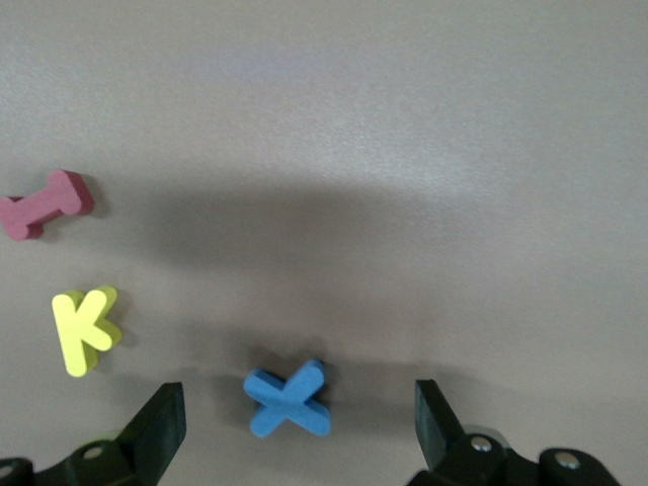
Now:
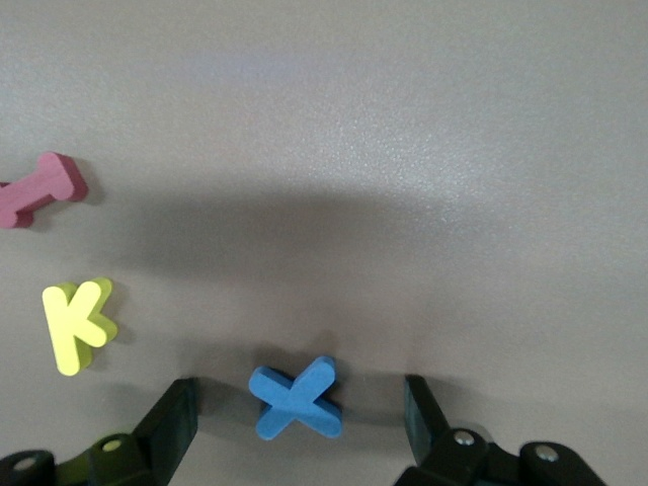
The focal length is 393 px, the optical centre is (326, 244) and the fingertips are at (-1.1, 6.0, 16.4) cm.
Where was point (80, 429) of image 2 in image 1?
[87, 426]
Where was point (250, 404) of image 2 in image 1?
[245, 403]
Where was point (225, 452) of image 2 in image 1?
[221, 447]
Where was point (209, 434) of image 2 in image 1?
[205, 432]
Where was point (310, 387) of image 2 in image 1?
[301, 389]
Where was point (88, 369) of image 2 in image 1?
[94, 370]
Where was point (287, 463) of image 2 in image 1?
[279, 458]
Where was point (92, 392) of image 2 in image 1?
[98, 392]
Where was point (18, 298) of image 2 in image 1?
[29, 304]
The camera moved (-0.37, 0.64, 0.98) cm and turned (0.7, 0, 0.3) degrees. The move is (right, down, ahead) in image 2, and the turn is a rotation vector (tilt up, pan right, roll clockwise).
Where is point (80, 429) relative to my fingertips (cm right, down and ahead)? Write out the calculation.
Match in image 1: (87, 426)
Lens distortion: small
Corrected for the turn = (87, 426) rotated by (-0.7, 0, -0.3) degrees = (87, 433)
Shift in x = 87 − 80 = 7 px, too small to triangulate
Estimated depth ≈ 15.0 cm
Right of the camera ≈ -9.5 cm
Down from the camera ≈ 7.2 cm
From the fingertips = (right, down, depth) − fingertips = (-9.5, 7.2, 15.0) − (-1.1, 6.0, 16.4) = (-8.4, 1.2, -1.4) cm
Between the fingers? no
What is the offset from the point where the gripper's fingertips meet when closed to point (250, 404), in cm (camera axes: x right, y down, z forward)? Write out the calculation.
Match in image 1: (245, 403)
Lens distortion: small
Corrected for the turn = (245, 403) rotated by (-0.7, 0, -0.3) degrees = (245, 409)
Shift in x = 245 − 250 = -5 px, too small to triangulate
Estimated depth ≈ 14.7 cm
Right of the camera = (x − centre x) × depth ÷ focal length = (250 − 326) × 14.7 ÷ 393 = -2.8 cm
Down from the camera = (y − centre y) × depth ÷ focal length = (404 − 244) × 14.7 ÷ 393 = 6.0 cm
From the fingertips = (right, down, depth) − fingertips = (-2.8, 6.0, 14.7) − (-1.1, 6.0, 16.4) = (-1.7, 0.0, -1.7) cm
Between the fingers? yes
